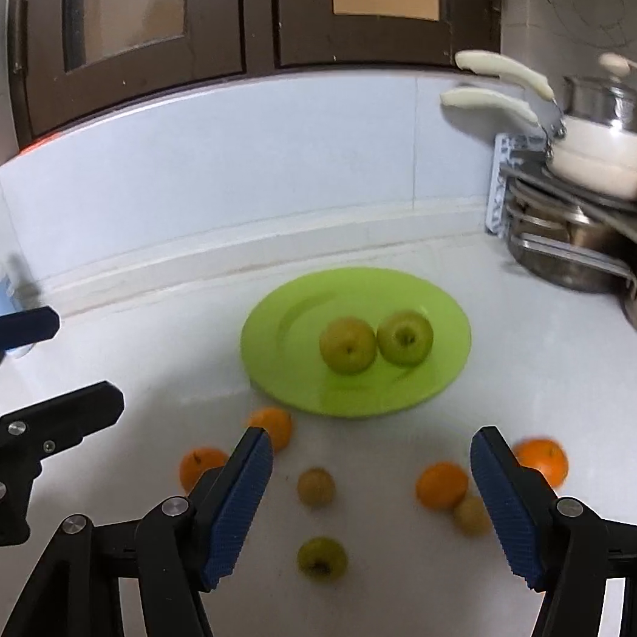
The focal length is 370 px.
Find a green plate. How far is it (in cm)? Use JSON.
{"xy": [283, 328], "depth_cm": 37.2}
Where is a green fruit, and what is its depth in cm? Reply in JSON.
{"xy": [404, 336], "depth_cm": 31.2}
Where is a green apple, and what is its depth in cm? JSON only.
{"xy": [320, 558], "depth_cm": 18.3}
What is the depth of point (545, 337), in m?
0.37
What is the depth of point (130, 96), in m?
0.35
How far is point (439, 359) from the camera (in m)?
0.32
